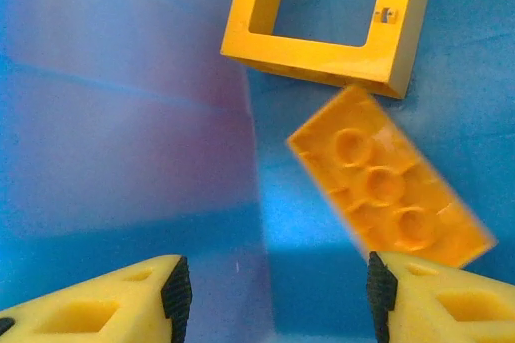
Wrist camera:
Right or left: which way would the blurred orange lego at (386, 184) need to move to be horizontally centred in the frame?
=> left
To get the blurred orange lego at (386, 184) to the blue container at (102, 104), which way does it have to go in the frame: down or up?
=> up
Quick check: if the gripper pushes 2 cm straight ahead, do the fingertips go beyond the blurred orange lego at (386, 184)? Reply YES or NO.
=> NO
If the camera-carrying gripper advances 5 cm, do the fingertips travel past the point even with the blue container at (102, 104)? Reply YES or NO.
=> YES
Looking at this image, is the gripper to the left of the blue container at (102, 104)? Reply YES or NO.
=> NO
